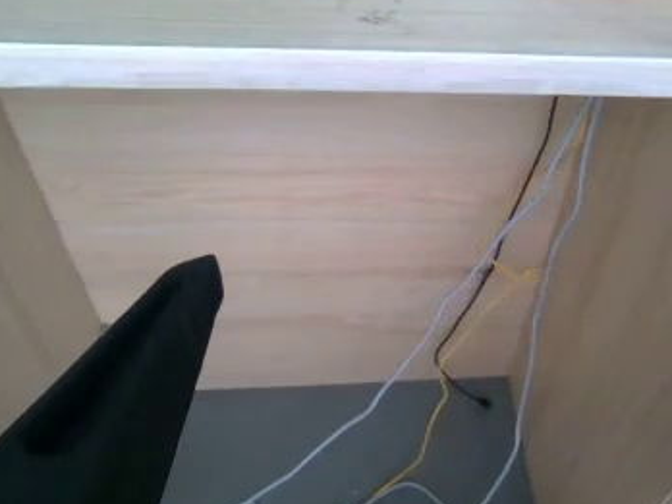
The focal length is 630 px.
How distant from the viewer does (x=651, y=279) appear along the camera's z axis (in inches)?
25.89

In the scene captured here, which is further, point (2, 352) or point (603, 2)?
point (2, 352)

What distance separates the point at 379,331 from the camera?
1.14 m

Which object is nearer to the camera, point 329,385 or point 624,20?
point 624,20

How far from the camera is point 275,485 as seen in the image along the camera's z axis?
1107mm

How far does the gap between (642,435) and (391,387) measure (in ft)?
1.98

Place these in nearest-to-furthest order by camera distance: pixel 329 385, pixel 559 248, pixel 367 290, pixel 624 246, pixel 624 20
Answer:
pixel 624 20 < pixel 624 246 < pixel 559 248 < pixel 367 290 < pixel 329 385

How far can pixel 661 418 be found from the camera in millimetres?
636

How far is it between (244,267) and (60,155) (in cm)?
29.4

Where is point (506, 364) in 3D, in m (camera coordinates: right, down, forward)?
(0.336, 0.223, 1.209)

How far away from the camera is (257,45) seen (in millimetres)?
255

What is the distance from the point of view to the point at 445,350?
3.873 feet

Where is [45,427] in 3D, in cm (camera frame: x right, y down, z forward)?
(-3.8, 2.4, 8.9)

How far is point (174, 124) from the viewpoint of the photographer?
2.793 feet

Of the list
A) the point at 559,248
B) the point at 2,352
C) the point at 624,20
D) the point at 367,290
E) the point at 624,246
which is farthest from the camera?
the point at 367,290

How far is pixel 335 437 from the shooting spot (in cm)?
115.9

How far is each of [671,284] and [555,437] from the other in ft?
1.40

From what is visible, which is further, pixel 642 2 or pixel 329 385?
pixel 329 385

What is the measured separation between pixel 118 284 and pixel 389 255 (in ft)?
1.41

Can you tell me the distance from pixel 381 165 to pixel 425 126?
8.4cm

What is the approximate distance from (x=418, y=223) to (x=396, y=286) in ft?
0.47

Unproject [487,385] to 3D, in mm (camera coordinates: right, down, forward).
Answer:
(299, 267, 1216)

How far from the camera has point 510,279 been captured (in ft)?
3.42
